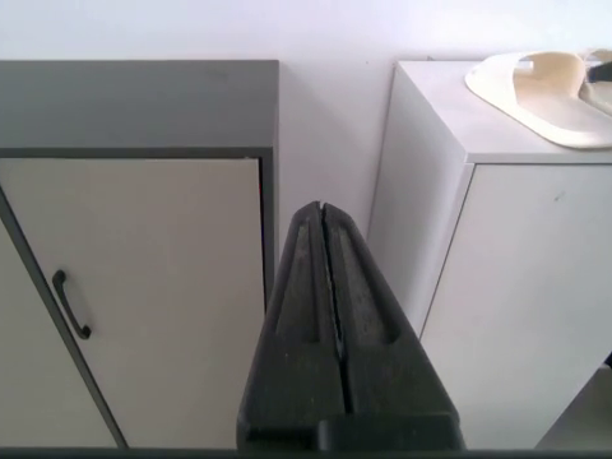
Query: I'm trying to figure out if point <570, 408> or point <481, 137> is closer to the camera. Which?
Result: Point <481, 137> is closer.
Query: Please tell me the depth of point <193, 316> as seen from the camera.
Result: Maybe 489 millimeters.
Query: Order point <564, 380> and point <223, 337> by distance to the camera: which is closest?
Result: Point <223, 337> is the nearer one.
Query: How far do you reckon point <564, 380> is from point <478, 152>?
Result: Roughly 400 millimeters.
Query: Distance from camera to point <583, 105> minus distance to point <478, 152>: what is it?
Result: 72 millimeters behind.
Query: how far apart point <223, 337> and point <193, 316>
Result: It's about 48 millimeters.
